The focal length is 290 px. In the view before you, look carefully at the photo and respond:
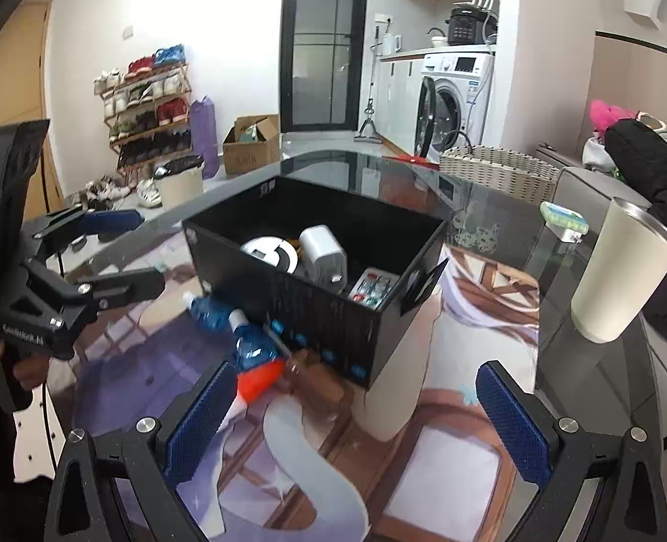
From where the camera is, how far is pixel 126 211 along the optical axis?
200mm

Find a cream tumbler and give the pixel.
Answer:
(621, 272)

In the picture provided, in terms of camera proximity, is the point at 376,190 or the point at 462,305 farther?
the point at 376,190

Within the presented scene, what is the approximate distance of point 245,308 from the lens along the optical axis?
0.213 metres

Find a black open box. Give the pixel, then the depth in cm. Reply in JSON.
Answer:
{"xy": [315, 296], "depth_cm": 15.3}

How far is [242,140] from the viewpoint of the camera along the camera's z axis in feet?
5.675

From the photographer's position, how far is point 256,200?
0.271 meters

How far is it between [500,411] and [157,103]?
2.261 metres

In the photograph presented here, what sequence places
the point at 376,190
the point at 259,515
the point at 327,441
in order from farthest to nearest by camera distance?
the point at 376,190 → the point at 327,441 → the point at 259,515

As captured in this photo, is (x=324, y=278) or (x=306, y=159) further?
(x=306, y=159)

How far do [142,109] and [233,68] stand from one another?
2.383ft

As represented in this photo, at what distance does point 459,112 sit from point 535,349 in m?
1.289

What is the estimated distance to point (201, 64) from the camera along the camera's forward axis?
1.538 metres

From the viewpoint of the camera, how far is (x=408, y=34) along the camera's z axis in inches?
78.27

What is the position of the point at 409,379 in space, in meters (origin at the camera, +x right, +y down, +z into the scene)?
(0.051, 0.074, 0.184)

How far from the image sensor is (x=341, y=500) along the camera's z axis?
120 mm

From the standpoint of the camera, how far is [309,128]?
8.629 ft

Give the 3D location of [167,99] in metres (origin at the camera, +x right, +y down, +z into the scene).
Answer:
(-1.157, -1.175, 1.498)

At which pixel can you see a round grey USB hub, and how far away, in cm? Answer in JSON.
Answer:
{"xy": [270, 251], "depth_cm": 25.4}

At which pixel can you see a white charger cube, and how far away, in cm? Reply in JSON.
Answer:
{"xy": [323, 252], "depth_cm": 22.7}

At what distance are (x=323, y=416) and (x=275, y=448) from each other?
0.121ft
